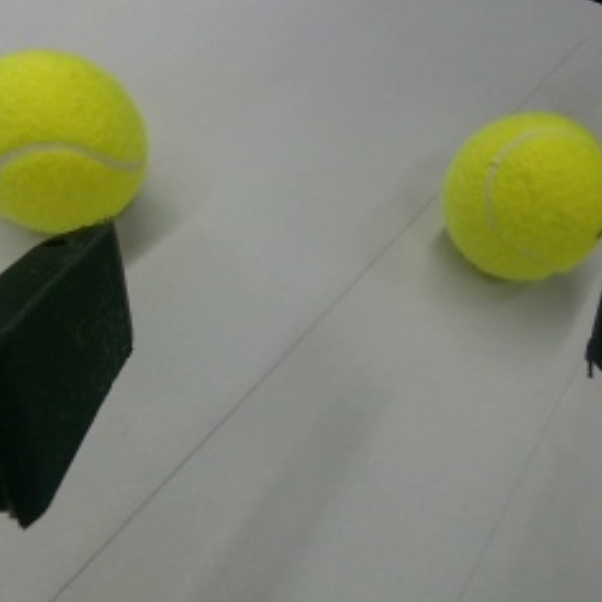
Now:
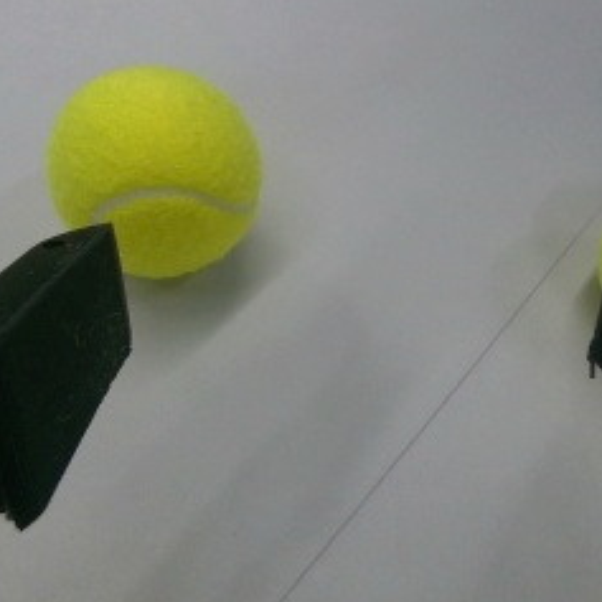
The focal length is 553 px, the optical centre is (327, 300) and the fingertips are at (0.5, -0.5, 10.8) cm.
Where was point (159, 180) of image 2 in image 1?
[47, 136]
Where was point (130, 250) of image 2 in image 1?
[27, 199]
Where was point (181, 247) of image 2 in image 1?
[72, 197]
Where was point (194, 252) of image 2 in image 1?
[85, 203]
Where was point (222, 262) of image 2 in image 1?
[117, 219]
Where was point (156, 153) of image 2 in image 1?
[43, 114]
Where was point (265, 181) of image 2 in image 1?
[150, 148]
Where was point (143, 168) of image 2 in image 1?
[32, 126]
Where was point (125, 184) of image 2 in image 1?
[18, 139]
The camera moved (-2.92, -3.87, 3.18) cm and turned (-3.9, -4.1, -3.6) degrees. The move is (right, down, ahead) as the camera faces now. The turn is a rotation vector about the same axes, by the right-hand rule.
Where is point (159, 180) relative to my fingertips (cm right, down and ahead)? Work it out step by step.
In image 1: (47, 136)
Lens distortion: small
Without the rotation = (47, 136) rotated by (3.9, 4.1, 3.6) degrees = (101, 84)
Shift in y = 84 − 180 = -96 px
Pixels from centre = 84 − 300 = -216 px
Depth = (focal length × move down − pixels from centre × move ahead) / shift = (553 × (-3.87) − (-216) × 3.18) / (-96) = (-2140.11 − (-686.88)) / (-96) = -1453.23 / (-96) = 15.1 cm
Right of the camera = (x − centre x) × depth / focal length = (159 − 327) × 15.1 / 553 = -4.6 cm
Down from the camera = (y − centre y) × depth / focal length = (180 − 300) × 15.1 / 553 = -3.3 cm
Offset = (right, down, depth) − fingertips = (-4.6, -3.3, 15.1) − (0.5, -0.5, 10.8) = (-5.1, -2.8, 4.3) cm
Between the fingers? no
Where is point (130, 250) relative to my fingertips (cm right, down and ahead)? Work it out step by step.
In image 1: (27, 199)
Lens distortion: small
Without the rotation = (27, 199) rotated by (3.9, 4.1, 3.6) degrees = (80, 147)
Shift in y = 147 − 250 = -103 px
Pixels from centre = 147 − 300 = -153 px
Depth = (focal length × move down − pixels from centre × move ahead) / shift = (553 × (-3.87) − (-153) × 3.18) / (-103) = (-2140.11 − (-486.54)) / (-103) = -1653.57 / (-103) = 16.1 cm
Right of the camera = (x − centre x) × depth / focal length = (130 − 327) × 16.1 / 553 = -5.7 cm
Down from the camera = (y − centre y) × depth / focal length = (250 − 300) × 16.1 / 553 = -1.5 cm
Offset = (right, down, depth) − fingertips = (-5.7, -1.5, 16.1) − (0.5, -0.5, 10.8) = (-6.2, -1.0, 5.3) cm
Between the fingers? no
